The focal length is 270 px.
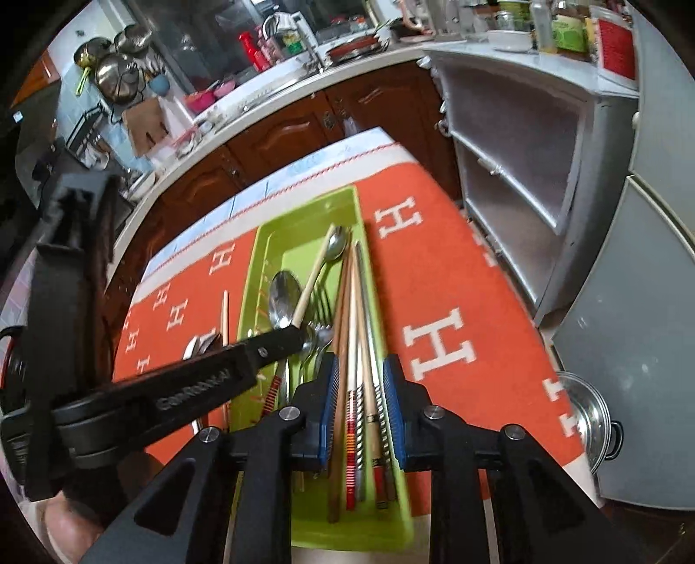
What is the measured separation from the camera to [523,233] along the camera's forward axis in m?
0.62

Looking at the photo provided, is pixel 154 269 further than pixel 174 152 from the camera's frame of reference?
No

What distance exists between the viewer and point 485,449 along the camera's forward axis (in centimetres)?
6.2

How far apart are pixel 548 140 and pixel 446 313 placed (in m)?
0.45

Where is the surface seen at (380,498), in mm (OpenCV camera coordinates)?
(14, 130, 137)

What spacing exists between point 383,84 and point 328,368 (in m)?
0.90

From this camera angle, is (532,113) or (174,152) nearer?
(532,113)

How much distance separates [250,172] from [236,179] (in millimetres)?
60

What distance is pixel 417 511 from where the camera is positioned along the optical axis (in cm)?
13.0

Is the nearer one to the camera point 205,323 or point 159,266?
point 205,323

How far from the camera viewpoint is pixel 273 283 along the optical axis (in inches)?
9.65

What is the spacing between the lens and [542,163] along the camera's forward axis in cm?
40.0

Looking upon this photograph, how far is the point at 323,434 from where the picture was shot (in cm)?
7.3

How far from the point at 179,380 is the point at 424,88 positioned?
0.98 m

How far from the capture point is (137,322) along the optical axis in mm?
401

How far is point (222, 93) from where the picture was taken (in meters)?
0.92

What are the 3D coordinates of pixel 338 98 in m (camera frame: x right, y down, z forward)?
(-0.066, -0.633, 0.670)

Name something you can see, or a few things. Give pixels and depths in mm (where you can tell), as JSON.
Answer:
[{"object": "chopsticks", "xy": [354, 304], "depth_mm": 226}, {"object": "steel pot lid", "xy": [584, 417]}, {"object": "tray", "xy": [269, 234], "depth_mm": 290}]
